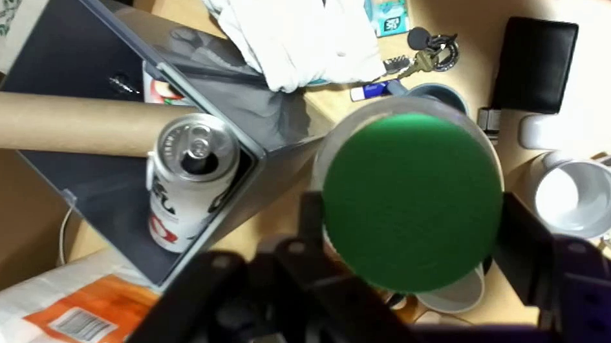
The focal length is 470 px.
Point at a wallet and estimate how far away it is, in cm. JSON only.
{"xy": [536, 66], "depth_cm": 58.4}
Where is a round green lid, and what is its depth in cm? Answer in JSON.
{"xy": [411, 201], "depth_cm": 15.8}
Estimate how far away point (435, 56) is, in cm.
62.8
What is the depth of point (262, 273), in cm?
11.9
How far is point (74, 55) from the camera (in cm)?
42.0
